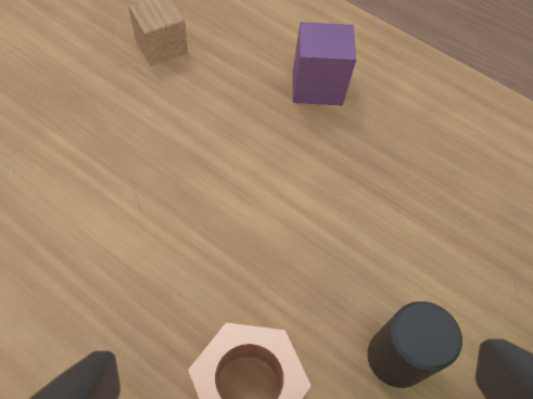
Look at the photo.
How much should the end effector move right or left, up or down, and forward or back to get to the block seen at [324, 63]?
A) left: 22 mm, then up: 67 mm, then forward: 150 mm B) right: 22 mm, then up: 67 mm, then forward: 150 mm C) left: 22 mm, then down: 67 mm, then forward: 150 mm D) right: 22 mm, then down: 67 mm, then forward: 150 mm
-> B) right: 22 mm, then up: 67 mm, then forward: 150 mm
Gripper-to-cube seen at [159, 29] alignment offset, please.
A) left: 58 mm, then down: 83 mm B) left: 58 mm, then up: 83 mm C) right: 58 mm, then down: 83 mm D) right: 58 mm, then up: 83 mm
-> B) left: 58 mm, then up: 83 mm
If the jaws kept going straight ahead, would they pass within 10 mm of the surface at [224, 241]?
A) Yes B) No
-> B) No
I need to center on the cylinder. Shift left or right?
A) right B) left
-> A) right
Estimate the left/right move needed to align the gripper with the nut. No need to be exact.
-> left: 7 mm
How much farther forward along the approach axis is the cylinder than the fingertips?
A) 253 mm B) 46 mm C) 82 mm D) 144 mm
-> B) 46 mm
